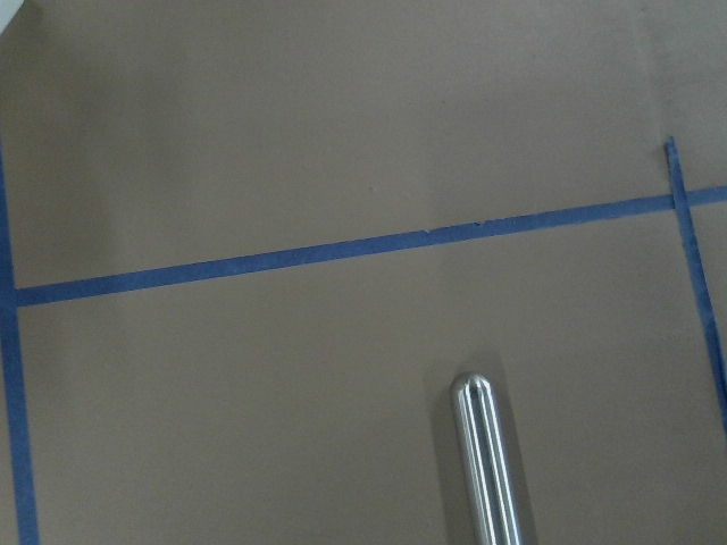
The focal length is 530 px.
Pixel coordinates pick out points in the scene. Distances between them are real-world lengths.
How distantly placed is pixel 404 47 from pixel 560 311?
18.7cm

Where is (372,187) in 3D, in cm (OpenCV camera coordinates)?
(0.5, -5.2, 31.3)

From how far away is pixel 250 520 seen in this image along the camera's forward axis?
286 mm

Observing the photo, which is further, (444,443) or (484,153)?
(484,153)

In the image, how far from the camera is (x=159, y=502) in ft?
0.93

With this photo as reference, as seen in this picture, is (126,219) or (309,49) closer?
(126,219)

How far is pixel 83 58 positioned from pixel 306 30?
0.13 meters

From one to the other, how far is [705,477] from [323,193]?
11.33 inches

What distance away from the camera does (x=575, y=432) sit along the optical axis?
312mm

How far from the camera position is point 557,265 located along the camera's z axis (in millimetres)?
321

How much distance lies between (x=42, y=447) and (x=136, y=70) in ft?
0.70

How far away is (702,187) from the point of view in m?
0.34

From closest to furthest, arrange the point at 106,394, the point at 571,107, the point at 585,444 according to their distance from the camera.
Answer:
the point at 106,394
the point at 585,444
the point at 571,107

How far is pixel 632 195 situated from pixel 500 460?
183 millimetres

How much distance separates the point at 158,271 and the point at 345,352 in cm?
11.4

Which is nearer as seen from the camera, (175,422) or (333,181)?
(175,422)

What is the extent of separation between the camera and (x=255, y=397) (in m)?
0.29

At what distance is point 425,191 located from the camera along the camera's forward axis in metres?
0.32

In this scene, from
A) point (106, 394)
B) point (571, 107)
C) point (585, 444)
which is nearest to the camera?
point (106, 394)

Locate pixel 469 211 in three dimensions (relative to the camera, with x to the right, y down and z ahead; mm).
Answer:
(64, -39, 319)

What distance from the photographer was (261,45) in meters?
0.31

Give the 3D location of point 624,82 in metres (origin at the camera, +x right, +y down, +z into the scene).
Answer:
(0.168, -0.125, 0.340)

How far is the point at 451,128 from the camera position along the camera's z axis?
32.3cm
